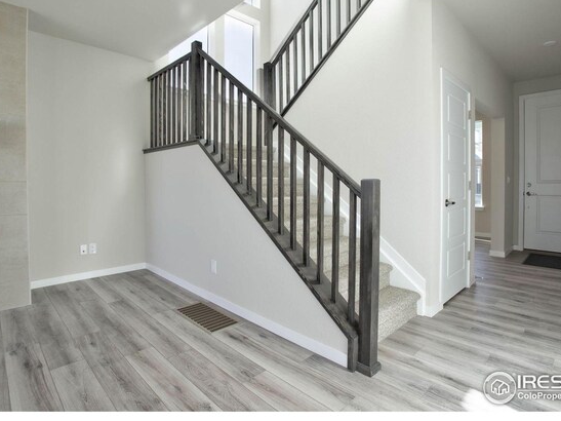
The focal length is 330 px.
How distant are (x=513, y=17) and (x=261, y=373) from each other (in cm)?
376

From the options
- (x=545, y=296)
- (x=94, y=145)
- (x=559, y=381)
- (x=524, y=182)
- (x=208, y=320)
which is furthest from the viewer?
(x=524, y=182)

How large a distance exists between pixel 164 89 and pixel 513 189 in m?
5.34

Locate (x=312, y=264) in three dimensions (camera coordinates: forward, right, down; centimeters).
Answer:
(225, 21, 36)

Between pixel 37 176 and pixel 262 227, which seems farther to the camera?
pixel 37 176

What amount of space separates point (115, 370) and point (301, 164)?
270 centimetres

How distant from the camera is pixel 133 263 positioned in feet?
13.6

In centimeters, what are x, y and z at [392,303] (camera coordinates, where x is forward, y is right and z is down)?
(250, 83, 69)

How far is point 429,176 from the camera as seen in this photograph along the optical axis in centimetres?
266

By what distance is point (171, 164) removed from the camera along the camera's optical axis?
3.62 metres

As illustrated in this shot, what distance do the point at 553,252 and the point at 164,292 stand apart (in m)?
5.60

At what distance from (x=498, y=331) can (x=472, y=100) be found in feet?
7.41

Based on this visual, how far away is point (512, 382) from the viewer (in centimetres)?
181

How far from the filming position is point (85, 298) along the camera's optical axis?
10.3 feet

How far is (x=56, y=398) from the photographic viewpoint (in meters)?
1.65

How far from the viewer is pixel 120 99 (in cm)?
393

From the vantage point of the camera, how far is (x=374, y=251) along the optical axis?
1.87 meters

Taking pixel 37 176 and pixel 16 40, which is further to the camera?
pixel 37 176

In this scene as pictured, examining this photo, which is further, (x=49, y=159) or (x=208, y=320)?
(x=49, y=159)

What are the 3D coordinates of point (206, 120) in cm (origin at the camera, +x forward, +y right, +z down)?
(329, -73, -89)

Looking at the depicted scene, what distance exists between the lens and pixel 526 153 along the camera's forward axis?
5.23 metres

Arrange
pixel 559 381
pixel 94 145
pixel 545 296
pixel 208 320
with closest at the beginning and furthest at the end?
pixel 559 381 → pixel 208 320 → pixel 545 296 → pixel 94 145

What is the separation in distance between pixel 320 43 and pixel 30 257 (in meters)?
3.74
